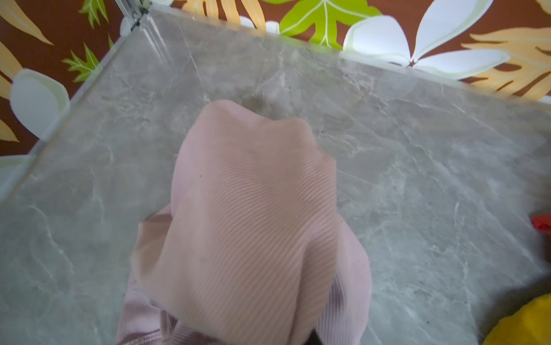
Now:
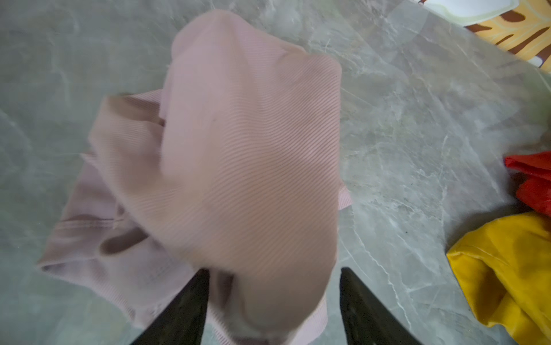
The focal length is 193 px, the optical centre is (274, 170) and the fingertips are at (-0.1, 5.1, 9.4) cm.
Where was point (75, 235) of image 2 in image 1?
out of view
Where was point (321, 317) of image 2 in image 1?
out of view
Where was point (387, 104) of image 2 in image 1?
[388, 179]
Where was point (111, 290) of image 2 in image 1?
out of view
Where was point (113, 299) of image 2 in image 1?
out of view
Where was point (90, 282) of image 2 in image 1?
out of view
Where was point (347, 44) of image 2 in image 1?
[340, 126]
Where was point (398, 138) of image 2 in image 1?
[404, 213]
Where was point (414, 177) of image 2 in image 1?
[428, 255]
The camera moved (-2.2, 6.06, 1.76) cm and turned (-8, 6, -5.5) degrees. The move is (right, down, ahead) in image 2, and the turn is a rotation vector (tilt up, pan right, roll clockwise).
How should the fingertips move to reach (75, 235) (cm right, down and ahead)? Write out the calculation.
Match in image 1: out of view, so can't triangulate
Depth ≈ 13.3 cm
Right of the camera ≈ -13.7 cm
Down from the camera ≈ 4.2 cm
From the fingertips = (right, down, depth) − fingertips = (-13.7, 4.2, 13.3) − (-0.1, 5.1, 9.4) = (-13.6, -0.9, 3.9) cm
Between the fingers? no
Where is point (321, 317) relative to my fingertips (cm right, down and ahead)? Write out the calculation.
Match in image 1: out of view, so can't triangulate
Depth ≈ 15.7 cm
Right of the camera ≈ 3.8 cm
Down from the camera ≈ 11.1 cm
From the fingertips = (right, down, depth) − fingertips = (3.8, 11.1, 15.7) − (-0.1, 5.1, 9.4) = (3.9, 6.0, 6.3) cm
Between the fingers? no
